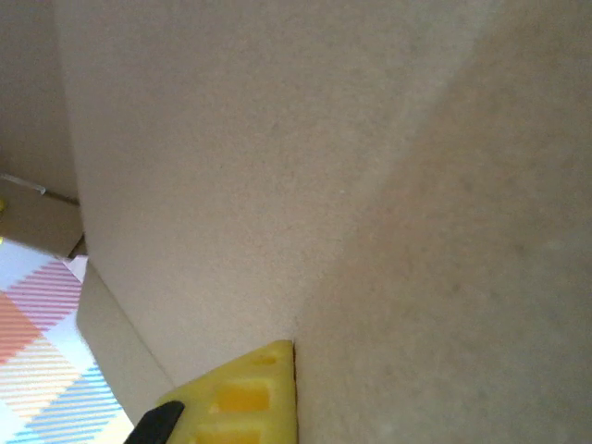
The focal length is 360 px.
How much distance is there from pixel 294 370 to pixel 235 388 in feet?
0.043

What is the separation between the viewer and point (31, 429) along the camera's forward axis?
1.680 ft

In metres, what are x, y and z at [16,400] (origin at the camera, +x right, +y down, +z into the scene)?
(-0.391, 0.252, 0.512)

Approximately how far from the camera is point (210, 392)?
6.7 centimetres

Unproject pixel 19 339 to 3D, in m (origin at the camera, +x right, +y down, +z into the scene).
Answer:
(-0.405, 0.174, 0.536)

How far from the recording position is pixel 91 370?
22.65 inches

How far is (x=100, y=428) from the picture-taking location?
559 millimetres

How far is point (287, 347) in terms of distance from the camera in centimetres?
8.5

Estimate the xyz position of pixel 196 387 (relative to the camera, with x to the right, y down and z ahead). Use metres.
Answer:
(-0.018, 0.031, 0.068)

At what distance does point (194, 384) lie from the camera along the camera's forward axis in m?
0.069

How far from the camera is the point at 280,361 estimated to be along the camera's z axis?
7.8cm

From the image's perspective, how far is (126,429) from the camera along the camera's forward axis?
57.9 centimetres

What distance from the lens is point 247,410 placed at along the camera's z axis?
2.86 inches
